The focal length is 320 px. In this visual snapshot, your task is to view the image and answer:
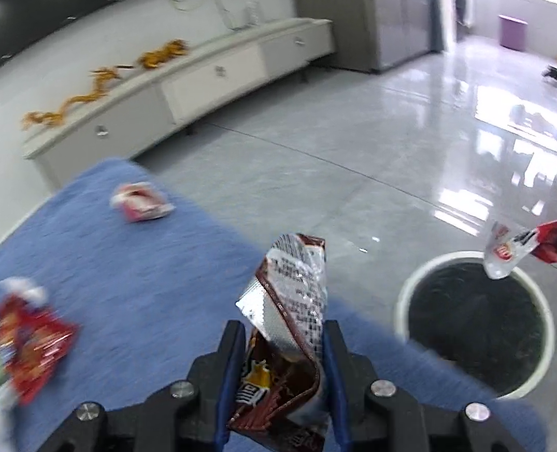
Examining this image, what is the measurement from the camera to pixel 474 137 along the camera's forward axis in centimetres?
112.7

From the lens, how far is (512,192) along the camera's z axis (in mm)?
858

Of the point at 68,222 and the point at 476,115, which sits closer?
the point at 68,222

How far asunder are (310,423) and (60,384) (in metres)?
0.210

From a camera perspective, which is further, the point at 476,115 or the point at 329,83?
the point at 329,83

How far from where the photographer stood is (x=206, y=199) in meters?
1.123

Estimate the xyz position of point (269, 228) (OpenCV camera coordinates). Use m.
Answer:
(-0.026, 0.008, 0.947)

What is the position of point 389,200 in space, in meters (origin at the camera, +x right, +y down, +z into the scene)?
(0.343, -0.083, 0.939)

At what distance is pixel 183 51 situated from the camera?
1.355 meters

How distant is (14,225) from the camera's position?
3.907ft

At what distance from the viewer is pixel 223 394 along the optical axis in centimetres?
7.7

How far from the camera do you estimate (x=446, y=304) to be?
19.29 inches

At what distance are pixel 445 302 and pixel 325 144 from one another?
0.893 m

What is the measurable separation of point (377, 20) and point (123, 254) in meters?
1.905

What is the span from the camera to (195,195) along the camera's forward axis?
115.7cm

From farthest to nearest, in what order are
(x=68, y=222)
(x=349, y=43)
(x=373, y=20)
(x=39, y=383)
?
(x=349, y=43)
(x=373, y=20)
(x=68, y=222)
(x=39, y=383)

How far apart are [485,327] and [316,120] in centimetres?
117.8

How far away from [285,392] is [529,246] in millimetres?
196

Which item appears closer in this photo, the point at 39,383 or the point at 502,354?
the point at 39,383

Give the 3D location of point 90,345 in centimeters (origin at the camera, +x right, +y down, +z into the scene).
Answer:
(-14.7, 9.0, 20.3)

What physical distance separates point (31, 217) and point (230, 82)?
1321 millimetres

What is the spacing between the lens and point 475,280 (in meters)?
0.441

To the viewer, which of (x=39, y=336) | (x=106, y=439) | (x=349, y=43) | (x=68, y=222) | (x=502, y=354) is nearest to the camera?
(x=106, y=439)
